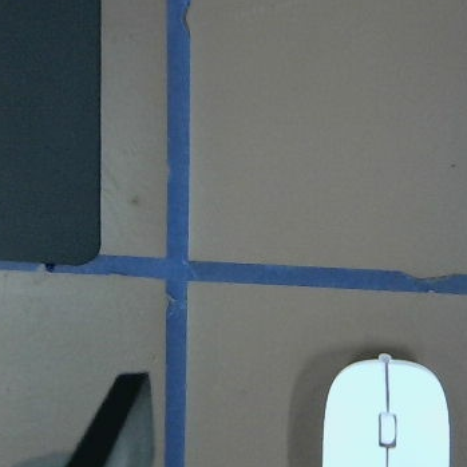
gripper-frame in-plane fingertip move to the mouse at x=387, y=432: Right by 1 inch, down by 3 inches.
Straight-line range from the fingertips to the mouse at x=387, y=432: 5 inches.
